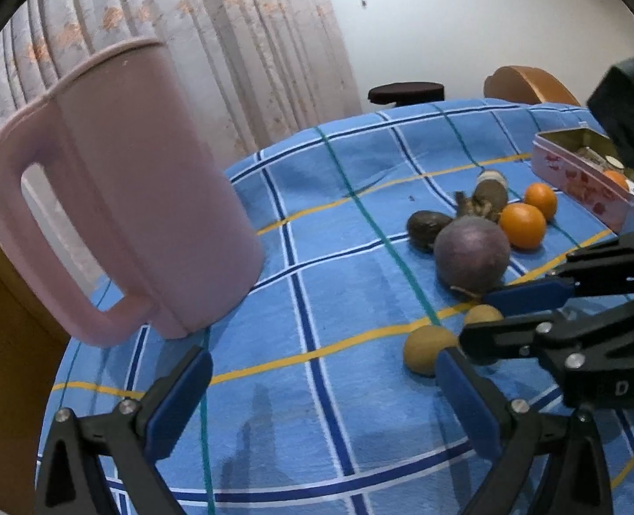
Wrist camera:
Please tell me the depth of the dark round stool at x=407, y=93 as seen from the camera. (Unit: centimeters) -> approx. 157.7cm
Please tell me whether the blue checked tablecloth at x=313, y=280 or the pink plastic pitcher at x=124, y=201 is farther from the camera. -> the blue checked tablecloth
Could you work out the distance between the dark round stool at x=407, y=93 and the blue checked tablecloth at x=313, y=280 in centimeters? -> approx. 193.3cm
Is the point at x=440, y=136 less than 10cm away from where the picture was taken? (yes/no) -> no
